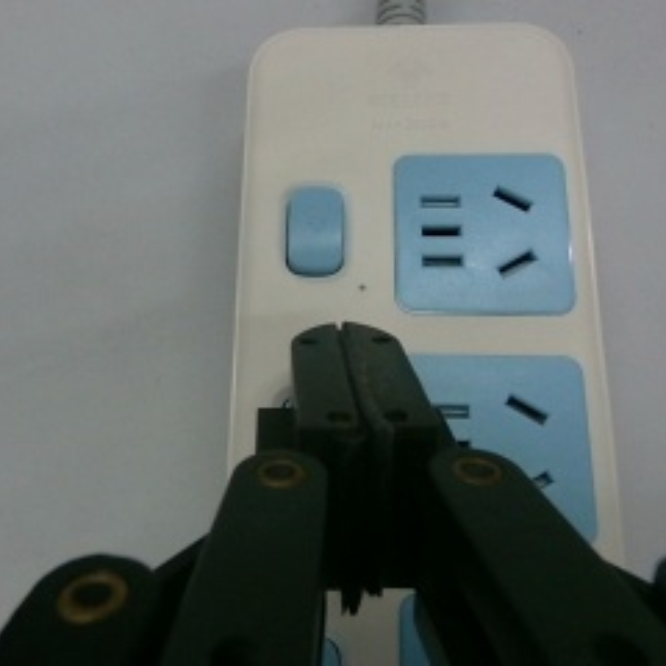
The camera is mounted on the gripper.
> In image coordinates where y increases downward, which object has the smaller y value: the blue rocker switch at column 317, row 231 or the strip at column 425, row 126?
The strip
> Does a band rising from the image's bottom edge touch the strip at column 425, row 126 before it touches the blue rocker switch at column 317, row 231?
No
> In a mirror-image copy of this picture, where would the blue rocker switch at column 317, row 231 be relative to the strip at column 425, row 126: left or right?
Right
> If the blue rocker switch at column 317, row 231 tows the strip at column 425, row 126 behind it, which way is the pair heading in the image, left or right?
Left
